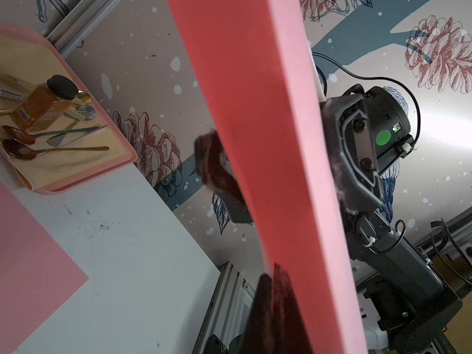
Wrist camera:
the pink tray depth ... 58.9 cm
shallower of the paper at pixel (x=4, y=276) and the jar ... The paper
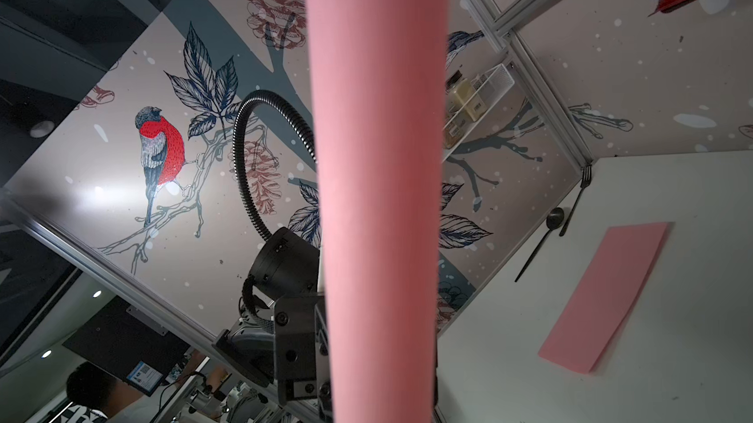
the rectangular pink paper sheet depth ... 53.6 cm
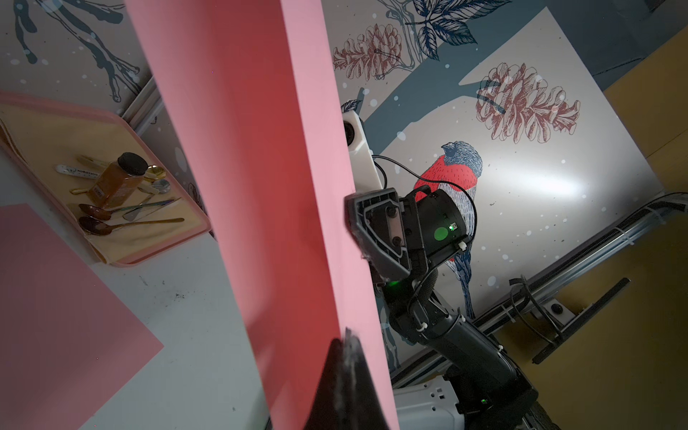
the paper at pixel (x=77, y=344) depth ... 32.3 cm
